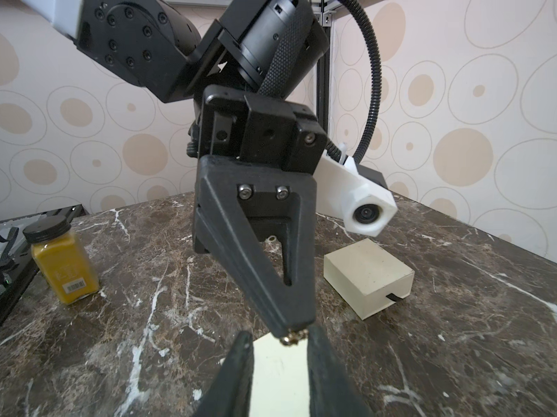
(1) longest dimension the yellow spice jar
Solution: It's 111 millimetres long.
